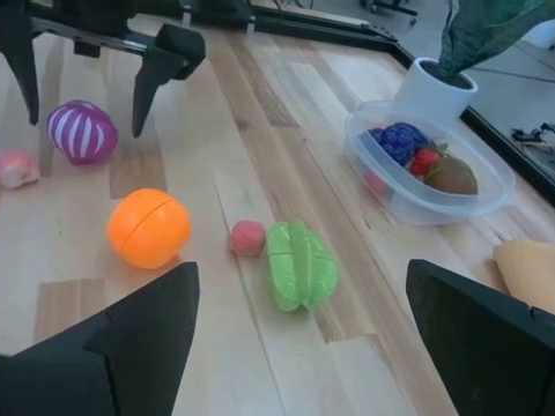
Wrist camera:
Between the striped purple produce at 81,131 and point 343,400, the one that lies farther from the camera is the striped purple produce at 81,131.
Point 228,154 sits 38 cm from the camera.
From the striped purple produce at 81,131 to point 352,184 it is 26 cm.
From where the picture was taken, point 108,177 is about 31 cm away.
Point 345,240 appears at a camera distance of 34 cm.
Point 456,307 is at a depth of 8 cm.
